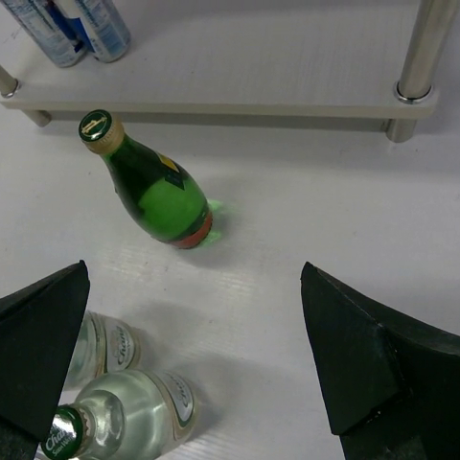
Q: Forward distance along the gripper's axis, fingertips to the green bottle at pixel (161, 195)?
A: 13.2 centimetres
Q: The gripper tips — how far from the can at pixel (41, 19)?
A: 38.9 centimetres
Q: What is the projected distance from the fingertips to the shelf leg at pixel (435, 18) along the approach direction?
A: 18.6 centimetres
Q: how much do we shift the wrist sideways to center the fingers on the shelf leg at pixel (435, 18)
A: right: 15.7 centimetres
